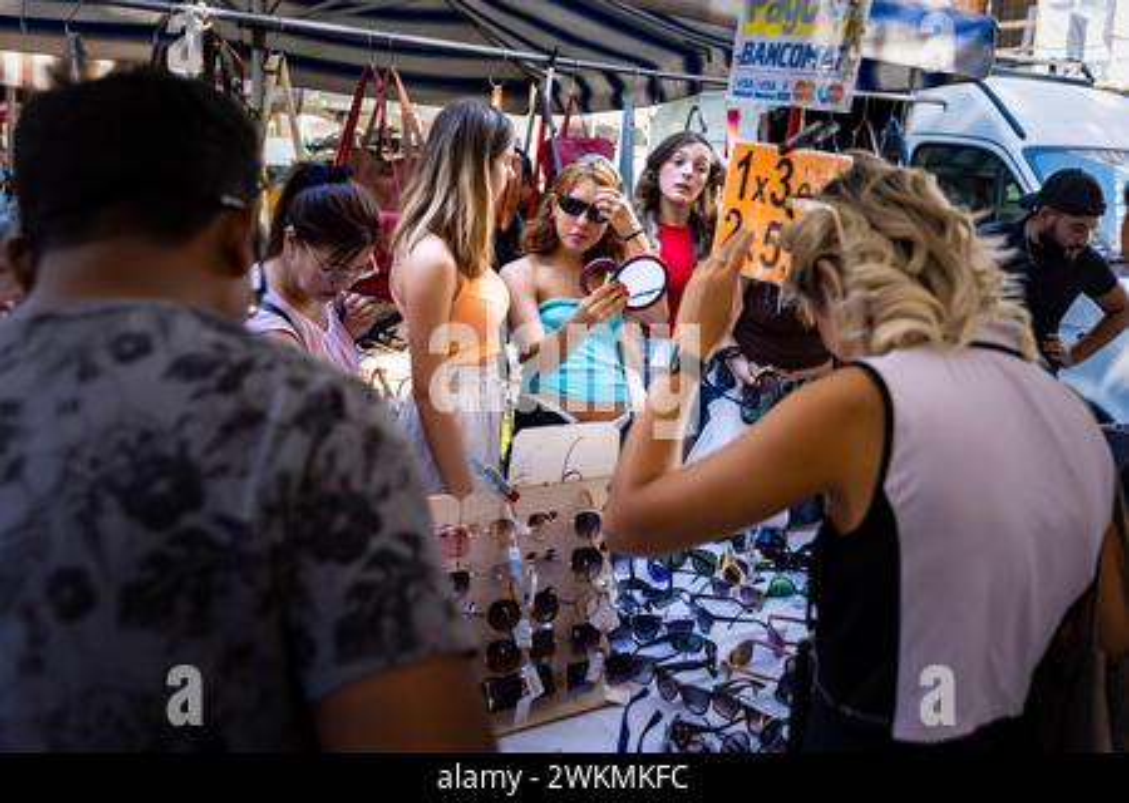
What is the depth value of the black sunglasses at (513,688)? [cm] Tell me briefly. The black sunglasses at (513,688) is at a depth of 249.2 centimeters.
